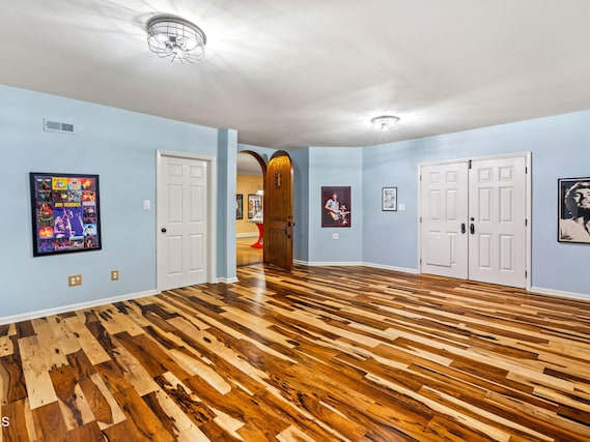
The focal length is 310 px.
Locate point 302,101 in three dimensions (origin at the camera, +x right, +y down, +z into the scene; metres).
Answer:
(0.10, -1.50, 3.86)

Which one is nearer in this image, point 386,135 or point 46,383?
point 46,383

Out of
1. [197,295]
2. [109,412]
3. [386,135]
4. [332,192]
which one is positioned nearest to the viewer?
[109,412]

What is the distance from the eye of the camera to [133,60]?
112 inches

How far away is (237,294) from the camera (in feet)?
15.2

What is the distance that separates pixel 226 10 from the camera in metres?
2.10

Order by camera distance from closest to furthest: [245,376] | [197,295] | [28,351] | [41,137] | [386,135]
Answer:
[245,376] → [28,351] → [41,137] → [197,295] → [386,135]

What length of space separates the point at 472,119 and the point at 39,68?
5303mm

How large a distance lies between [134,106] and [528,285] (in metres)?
6.28

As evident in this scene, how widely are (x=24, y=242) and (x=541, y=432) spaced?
499cm

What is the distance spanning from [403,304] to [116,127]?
455 centimetres

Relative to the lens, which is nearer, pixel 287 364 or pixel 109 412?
pixel 109 412

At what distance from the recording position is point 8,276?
11.6 ft

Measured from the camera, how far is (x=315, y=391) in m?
2.18

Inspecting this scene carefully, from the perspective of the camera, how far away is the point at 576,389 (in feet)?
7.01

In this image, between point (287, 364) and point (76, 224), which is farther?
point (76, 224)

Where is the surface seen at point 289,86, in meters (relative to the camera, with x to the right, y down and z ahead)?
(-0.05, -1.47, 3.37)

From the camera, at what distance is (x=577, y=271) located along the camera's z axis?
419cm

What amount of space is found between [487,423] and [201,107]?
4.30 m

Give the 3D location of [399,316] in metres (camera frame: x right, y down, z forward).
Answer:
(1.25, 1.14, 3.63)

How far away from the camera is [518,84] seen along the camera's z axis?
3.21m

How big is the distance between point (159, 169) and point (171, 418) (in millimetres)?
3607

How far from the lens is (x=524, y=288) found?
4.71 metres
